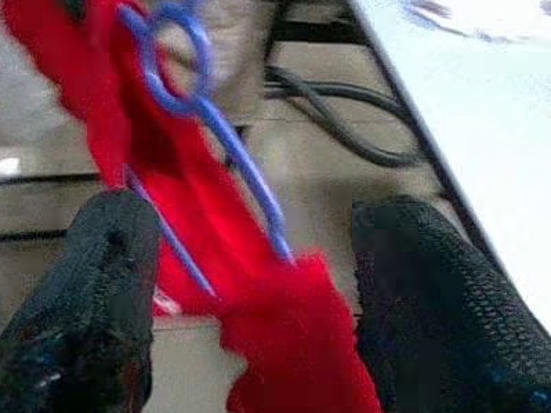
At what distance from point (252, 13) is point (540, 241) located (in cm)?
47.5

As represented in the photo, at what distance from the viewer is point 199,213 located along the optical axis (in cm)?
26.8

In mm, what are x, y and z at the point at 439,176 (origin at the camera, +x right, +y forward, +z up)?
(120, 425, 23)

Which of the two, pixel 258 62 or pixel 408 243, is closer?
pixel 408 243

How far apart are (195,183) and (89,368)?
208 millimetres

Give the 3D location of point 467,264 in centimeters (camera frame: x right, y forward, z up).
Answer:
(2.5, 7.5, -0.7)

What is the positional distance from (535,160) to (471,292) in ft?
1.38

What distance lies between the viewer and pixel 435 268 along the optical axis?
7.6 cm

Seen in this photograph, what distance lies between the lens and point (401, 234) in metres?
0.09

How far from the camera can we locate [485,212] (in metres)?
0.40

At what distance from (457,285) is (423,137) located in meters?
0.38

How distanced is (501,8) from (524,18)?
1.02 inches

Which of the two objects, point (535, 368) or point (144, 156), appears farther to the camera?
point (144, 156)

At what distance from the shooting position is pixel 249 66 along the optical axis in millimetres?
795

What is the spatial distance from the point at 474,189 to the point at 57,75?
292 mm

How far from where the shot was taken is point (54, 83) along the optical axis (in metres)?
0.29

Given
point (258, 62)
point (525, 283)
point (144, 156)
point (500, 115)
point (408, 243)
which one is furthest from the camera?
point (258, 62)

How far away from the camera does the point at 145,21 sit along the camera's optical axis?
22.6 cm

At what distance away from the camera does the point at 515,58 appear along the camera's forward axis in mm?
540

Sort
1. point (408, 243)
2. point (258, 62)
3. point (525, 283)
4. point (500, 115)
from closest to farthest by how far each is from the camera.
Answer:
1. point (408, 243)
2. point (525, 283)
3. point (500, 115)
4. point (258, 62)

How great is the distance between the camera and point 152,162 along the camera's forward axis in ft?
0.88

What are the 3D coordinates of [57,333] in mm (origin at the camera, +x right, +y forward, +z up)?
(-24, 59, -14)
